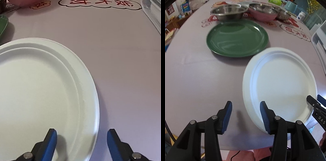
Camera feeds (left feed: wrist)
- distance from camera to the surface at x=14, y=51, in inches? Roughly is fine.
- That's 7 in.
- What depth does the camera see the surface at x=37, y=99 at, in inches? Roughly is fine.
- Approximately 6 in.
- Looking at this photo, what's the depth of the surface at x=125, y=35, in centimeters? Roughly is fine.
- 20 cm.
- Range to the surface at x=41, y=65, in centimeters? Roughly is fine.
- Depth: 17 cm.
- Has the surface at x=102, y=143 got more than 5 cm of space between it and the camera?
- Yes.
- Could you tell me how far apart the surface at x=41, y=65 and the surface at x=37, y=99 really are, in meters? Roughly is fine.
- The distance is about 0.05 m.
